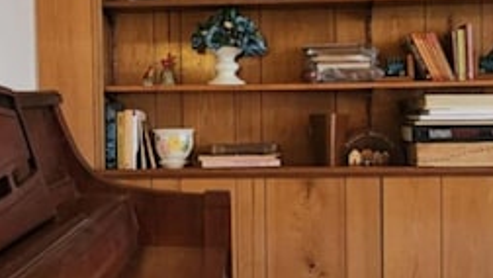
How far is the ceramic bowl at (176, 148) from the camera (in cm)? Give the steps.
Edges: (154, 144), (194, 144)
Physical span ≈ 15.0 cm
Span in the image = 194 − 154 = 40 px
Focal length ≈ 690 px
Depth = focal length × physical span ÷ span in the image = 690 × 15.0 ÷ 40 = 258.8 cm
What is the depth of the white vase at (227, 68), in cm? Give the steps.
Edges: (227, 46), (227, 86)
Physical span ≈ 15.0 cm
Span in the image = 86 − 46 = 40 px
Depth = focal length × physical span ÷ span in the image = 690 × 15.0 ÷ 40 = 258.8 cm
